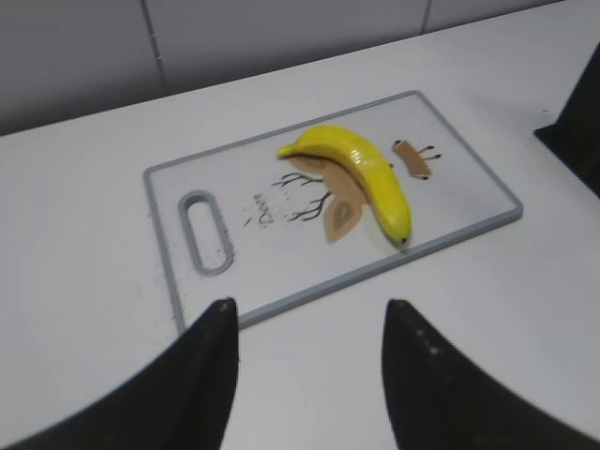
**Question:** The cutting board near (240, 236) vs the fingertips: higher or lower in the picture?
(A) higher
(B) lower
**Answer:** (A)

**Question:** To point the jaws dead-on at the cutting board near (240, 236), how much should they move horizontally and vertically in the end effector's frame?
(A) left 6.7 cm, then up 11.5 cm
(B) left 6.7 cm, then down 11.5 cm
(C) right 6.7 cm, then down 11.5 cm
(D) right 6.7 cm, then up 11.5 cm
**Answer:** (B)

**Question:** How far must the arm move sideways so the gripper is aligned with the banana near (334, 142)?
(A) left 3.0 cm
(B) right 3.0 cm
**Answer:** (B)

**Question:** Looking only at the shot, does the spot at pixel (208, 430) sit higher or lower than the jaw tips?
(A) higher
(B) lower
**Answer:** (B)

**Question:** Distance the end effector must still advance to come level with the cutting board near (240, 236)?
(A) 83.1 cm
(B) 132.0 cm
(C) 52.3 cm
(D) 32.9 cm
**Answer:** (D)

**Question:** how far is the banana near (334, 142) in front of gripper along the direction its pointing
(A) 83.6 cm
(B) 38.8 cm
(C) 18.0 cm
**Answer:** (B)

